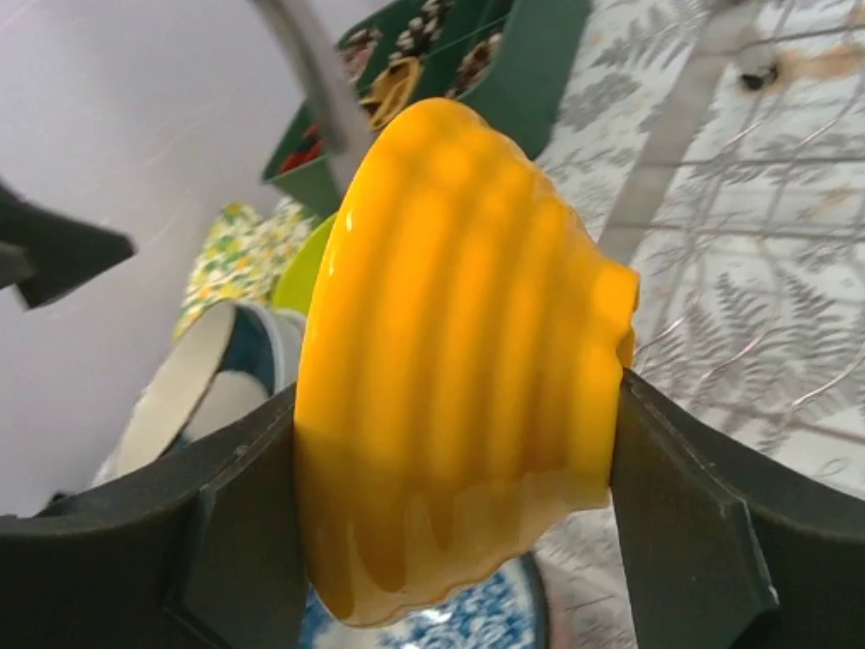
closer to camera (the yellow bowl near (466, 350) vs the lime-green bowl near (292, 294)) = The yellow bowl
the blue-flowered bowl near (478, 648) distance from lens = 29.4 cm
